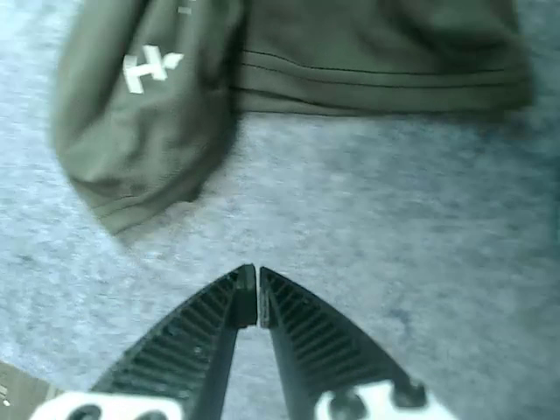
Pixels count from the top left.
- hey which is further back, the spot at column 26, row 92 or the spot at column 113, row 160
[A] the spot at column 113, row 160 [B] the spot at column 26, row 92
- B
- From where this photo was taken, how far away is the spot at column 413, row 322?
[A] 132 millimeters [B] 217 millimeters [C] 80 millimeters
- B
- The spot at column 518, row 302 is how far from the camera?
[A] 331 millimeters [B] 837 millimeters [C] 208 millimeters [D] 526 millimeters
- C
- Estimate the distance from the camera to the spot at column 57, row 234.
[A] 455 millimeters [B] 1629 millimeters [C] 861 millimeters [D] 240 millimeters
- D
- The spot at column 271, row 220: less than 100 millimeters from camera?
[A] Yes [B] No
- B
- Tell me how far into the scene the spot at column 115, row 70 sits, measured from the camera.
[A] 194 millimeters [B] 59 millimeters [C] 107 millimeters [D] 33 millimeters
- A
